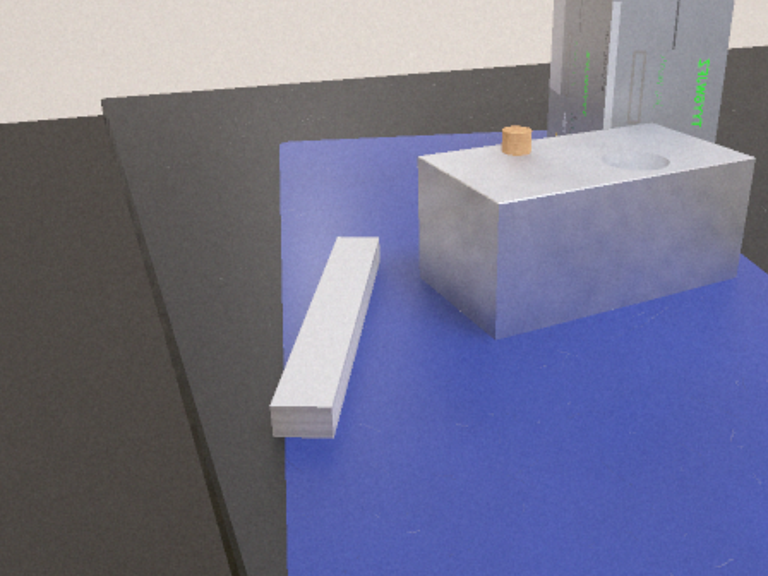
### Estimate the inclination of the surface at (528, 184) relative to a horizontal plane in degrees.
0

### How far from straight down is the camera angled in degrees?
65

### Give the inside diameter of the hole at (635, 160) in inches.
1.4

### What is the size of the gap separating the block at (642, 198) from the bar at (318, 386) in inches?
0.9

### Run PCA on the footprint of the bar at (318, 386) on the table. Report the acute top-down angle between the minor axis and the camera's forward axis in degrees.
84

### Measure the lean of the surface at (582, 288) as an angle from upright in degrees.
0

